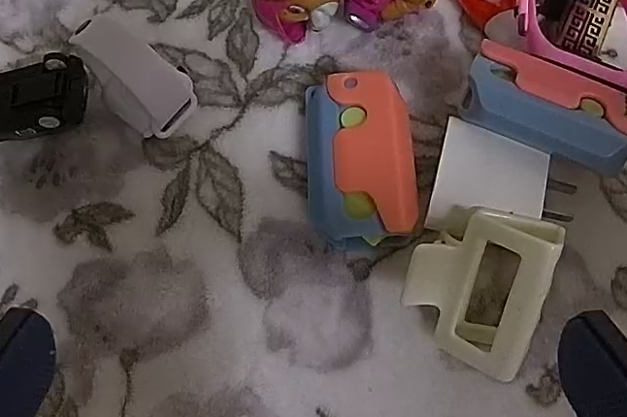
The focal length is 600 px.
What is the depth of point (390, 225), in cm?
21.2
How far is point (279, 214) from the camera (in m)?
0.24
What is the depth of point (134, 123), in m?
0.26
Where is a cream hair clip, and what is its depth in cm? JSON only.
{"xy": [486, 293], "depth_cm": 20.3}
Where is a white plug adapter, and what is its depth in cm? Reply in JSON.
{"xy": [491, 169], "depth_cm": 21.1}
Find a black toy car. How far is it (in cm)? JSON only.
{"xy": [23, 97], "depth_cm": 25.1}
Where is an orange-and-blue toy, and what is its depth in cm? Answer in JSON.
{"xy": [363, 159], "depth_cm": 22.6}
